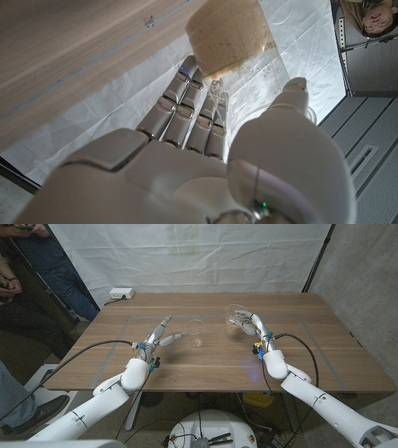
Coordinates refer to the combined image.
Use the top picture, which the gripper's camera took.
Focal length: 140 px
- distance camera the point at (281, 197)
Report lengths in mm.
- ~46 mm
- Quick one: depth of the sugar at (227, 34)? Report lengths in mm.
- ~90 mm
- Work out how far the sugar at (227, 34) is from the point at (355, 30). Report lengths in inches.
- ~87.1 in
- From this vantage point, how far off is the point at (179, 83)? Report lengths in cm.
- ~12.0 cm
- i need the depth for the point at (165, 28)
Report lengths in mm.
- ~352 mm
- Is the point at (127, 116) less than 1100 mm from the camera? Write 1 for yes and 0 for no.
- 1
